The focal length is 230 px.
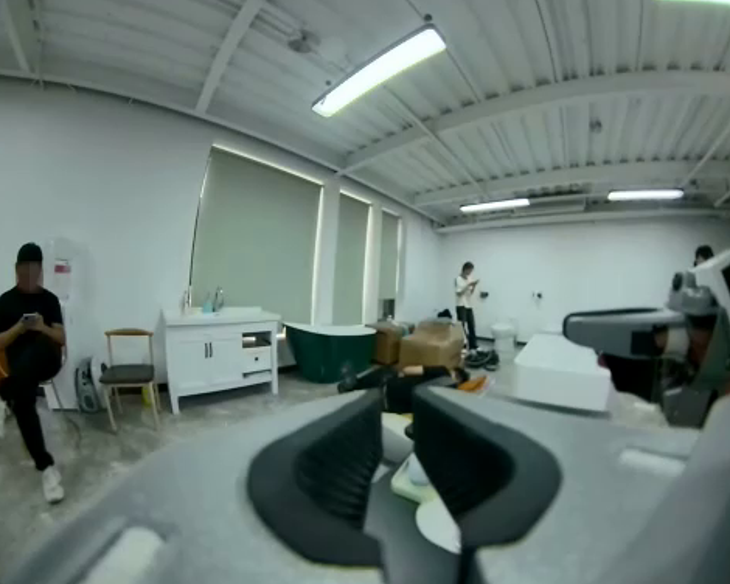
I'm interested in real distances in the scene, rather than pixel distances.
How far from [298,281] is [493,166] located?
3069 millimetres

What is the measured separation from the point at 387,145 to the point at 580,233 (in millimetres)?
3787

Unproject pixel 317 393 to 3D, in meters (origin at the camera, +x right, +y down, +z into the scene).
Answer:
(-0.481, 1.019, 2.271)

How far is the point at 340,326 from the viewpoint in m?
3.119

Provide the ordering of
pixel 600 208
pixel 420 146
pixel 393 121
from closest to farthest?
pixel 393 121 < pixel 420 146 < pixel 600 208

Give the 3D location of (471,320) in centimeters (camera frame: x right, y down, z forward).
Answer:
(178.0, 50.6, 370.8)

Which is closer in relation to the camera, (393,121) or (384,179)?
(393,121)

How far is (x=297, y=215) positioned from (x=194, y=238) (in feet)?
4.079

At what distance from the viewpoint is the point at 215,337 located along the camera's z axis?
1.795 metres

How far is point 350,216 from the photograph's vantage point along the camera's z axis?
348.1 cm

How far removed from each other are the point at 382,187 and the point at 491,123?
6.202 feet

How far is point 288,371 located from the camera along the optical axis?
8.995ft

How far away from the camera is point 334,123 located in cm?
216.7

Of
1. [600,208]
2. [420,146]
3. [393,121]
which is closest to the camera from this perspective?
[393,121]

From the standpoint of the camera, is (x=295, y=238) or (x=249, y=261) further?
(x=295, y=238)

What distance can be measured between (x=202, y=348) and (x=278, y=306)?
3.696ft

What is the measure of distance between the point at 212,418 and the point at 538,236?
536.2 cm

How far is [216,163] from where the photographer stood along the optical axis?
209.9cm

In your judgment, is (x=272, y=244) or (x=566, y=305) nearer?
(x=272, y=244)

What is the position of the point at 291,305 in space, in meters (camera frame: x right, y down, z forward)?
(-0.917, 0.169, 2.888)

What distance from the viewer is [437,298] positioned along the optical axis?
5.175 metres

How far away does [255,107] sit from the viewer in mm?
1885

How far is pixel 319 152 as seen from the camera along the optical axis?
261.5 centimetres
